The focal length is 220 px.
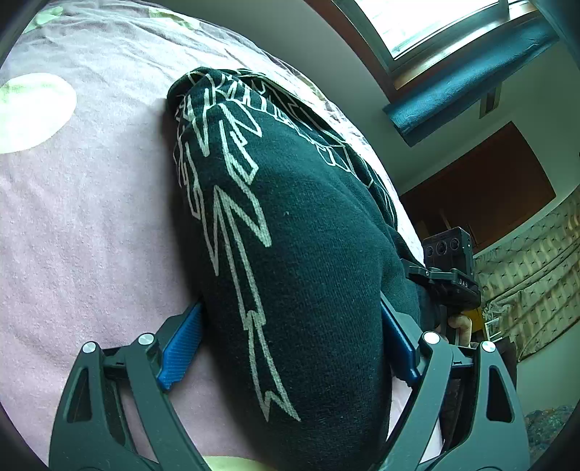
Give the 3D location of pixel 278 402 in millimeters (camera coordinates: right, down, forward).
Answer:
(-4, 63, 67)

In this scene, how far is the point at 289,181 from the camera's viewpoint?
0.092 meters

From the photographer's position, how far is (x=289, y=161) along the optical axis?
0.100m

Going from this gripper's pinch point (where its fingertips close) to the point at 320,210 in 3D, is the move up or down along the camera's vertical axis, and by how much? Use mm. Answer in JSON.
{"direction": "up", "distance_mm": 45}

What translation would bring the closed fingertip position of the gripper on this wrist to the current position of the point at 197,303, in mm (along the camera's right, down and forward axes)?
(-46, -1, -29)

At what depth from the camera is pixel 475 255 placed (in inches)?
61.23

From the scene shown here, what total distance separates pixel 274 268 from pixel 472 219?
7.320 ft

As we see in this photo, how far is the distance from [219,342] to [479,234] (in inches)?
88.93

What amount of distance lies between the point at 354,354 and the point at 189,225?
9.4cm

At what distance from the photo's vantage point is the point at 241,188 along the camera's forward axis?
9.0 centimetres

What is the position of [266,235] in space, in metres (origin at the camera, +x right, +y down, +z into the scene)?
(-0.009, 0.000, 0.084)

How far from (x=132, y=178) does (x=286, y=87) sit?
1.274ft

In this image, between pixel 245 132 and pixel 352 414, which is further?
pixel 245 132

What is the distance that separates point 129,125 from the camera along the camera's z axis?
0.376ft

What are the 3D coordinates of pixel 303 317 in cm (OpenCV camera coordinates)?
(0.5, 2.9, 7.5)

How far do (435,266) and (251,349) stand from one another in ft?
1.008

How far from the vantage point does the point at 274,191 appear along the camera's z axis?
0.291 feet

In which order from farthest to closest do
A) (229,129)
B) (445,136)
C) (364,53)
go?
(445,136)
(364,53)
(229,129)

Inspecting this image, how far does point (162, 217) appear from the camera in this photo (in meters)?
0.113

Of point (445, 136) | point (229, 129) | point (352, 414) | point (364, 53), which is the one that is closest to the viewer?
point (352, 414)

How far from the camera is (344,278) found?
0.270 ft

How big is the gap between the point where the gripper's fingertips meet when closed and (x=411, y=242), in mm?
541

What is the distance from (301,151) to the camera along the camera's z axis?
0.370ft

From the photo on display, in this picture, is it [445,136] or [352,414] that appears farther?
[445,136]

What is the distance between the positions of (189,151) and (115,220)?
0.054 m

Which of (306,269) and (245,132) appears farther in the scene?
(245,132)

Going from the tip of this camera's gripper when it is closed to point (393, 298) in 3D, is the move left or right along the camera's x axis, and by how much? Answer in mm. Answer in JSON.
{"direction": "right", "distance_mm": 58}
